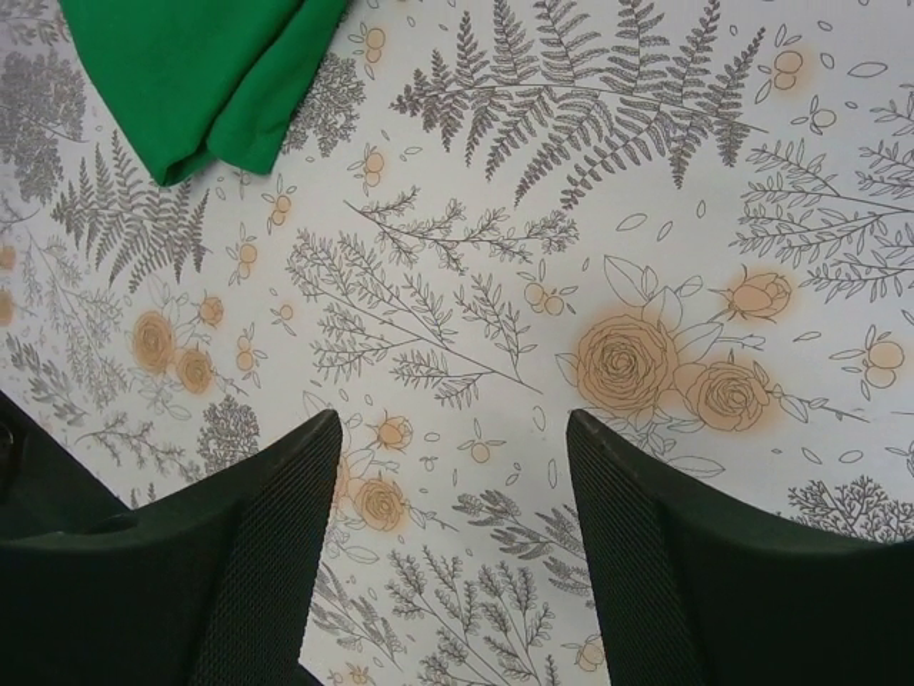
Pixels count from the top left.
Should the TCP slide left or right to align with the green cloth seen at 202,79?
left
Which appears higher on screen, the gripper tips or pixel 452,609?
the gripper tips
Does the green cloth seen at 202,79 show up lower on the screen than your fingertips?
no
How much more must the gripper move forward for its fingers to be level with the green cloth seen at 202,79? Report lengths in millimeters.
around 216 millimeters
